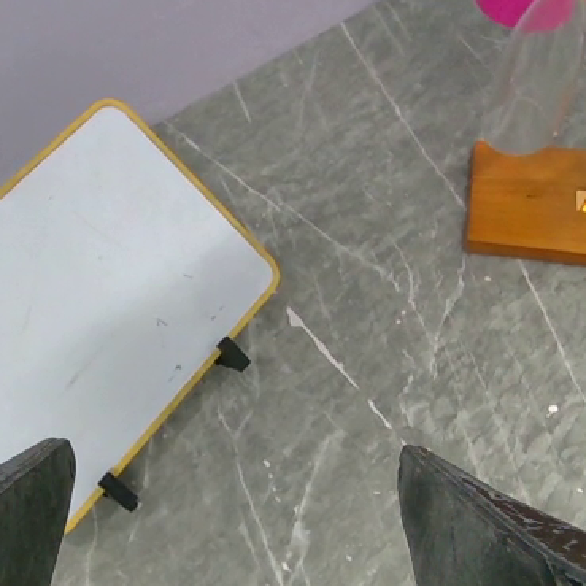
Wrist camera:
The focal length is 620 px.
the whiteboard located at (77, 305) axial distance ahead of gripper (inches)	10.7
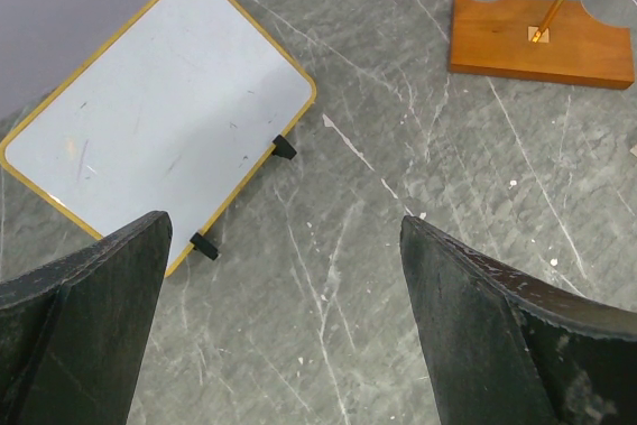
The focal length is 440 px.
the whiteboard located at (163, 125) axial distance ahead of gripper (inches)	10.2
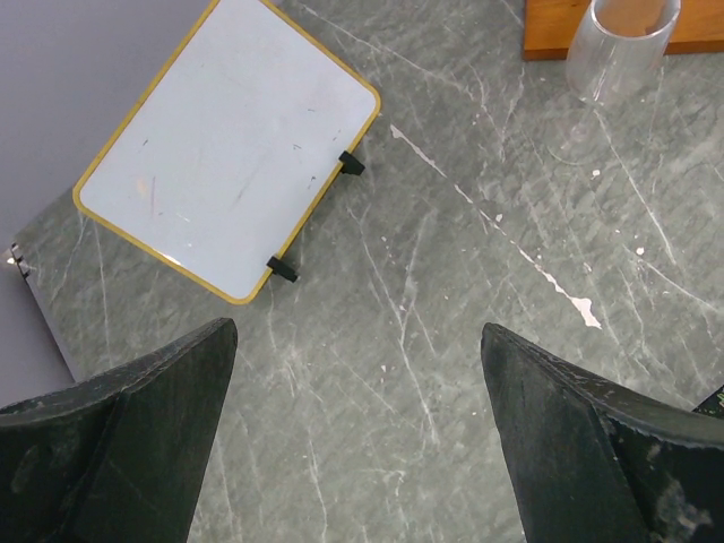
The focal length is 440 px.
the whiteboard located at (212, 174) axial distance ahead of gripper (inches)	12.1
